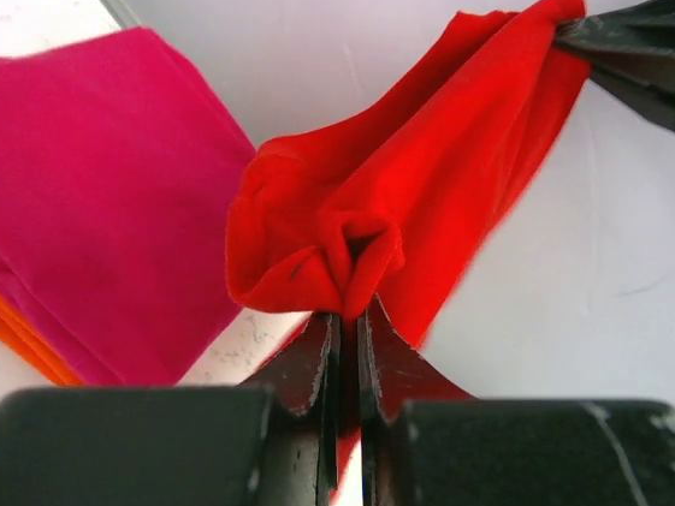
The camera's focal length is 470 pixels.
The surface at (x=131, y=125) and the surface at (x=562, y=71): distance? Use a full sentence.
The surface at (x=131, y=125) and the surface at (x=562, y=71) sit about 27.7 centimeters from each other.

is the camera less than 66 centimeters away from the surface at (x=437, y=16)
yes

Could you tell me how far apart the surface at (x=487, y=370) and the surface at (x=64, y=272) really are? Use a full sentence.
The Euclidean distance from the surface at (x=487, y=370) to the surface at (x=64, y=272) measures 41.3 centimeters.

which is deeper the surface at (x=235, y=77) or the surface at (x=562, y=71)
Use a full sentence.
For the surface at (x=235, y=77) versus the surface at (x=562, y=71), the deeper object is the surface at (x=235, y=77).

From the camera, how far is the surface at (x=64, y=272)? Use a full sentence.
Relative to the camera, the surface at (x=64, y=272) sits at a depth of 26.0 centimeters.

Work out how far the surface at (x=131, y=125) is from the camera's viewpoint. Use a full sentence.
By my estimate, the surface at (x=131, y=125) is 32.8 centimeters from the camera.

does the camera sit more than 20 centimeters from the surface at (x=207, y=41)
yes

